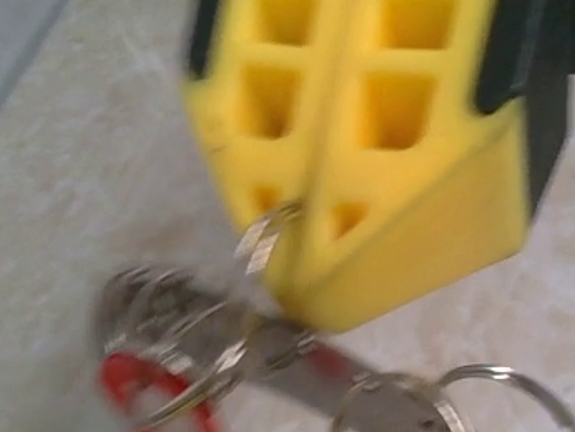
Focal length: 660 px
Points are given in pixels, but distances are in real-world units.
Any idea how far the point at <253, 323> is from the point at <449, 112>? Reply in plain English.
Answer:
Approximately 4.1 centimeters.
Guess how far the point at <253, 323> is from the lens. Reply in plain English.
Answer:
Close to 9.7 centimeters.
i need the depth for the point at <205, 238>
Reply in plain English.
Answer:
Approximately 45.9 centimeters.
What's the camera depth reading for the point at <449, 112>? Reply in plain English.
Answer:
8.2 centimeters or so.
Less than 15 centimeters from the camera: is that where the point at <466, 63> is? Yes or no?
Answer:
Yes.
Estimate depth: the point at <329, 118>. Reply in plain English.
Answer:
The camera is 8.9 centimeters from the point at <329, 118>.
